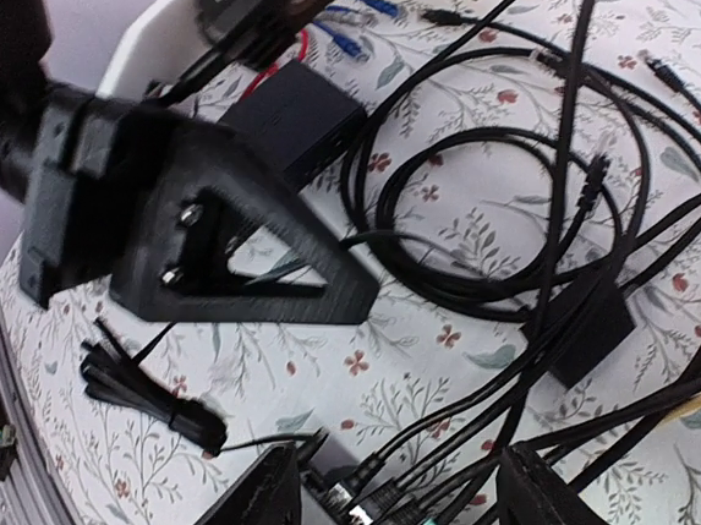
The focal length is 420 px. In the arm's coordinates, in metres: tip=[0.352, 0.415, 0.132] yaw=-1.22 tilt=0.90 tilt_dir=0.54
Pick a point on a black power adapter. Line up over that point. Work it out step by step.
Black power adapter: pixel (300, 121)
Going straight down, the gripper lands at: (452, 447)
Offset right in the picture ≈ -0.091 m
Offset up in the picture ≈ 0.215 m
Picture right, in the arm's axes = (cos(yaw), sin(yaw)) = (cos(-1.22), sin(-1.22)) = (0.344, -0.939)
Picture up, in the arm's axes = (-sin(yaw), cos(yaw)) = (0.939, 0.344)
Move = offset right × picture right + offset up × picture up = -0.091 × (0.344, -0.939) + 0.215 × (0.939, 0.344) = (0.171, 0.159) m
Goal = tip + move = (0.352, 0.415) + (0.171, 0.159) = (0.523, 0.574) m
Distance to move = √(0.171² + 0.159²) = 0.233 m
Lined up before the move (within 0.02 m)? 0.233 ≥ 0.02, so no
